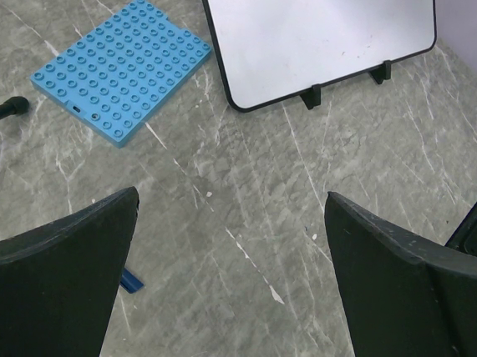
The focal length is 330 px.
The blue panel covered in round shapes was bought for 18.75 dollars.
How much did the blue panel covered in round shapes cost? The blue panel cost 18.75 dollars.
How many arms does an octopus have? An octopus has eight arms.
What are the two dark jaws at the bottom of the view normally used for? Gripping and holding objects
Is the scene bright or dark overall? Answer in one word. Bright
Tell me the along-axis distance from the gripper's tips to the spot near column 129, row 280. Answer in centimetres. 3.1 cm
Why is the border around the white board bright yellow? The border around the white board is black, not yellow.
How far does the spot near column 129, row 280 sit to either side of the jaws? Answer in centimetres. Left 10.9 cm
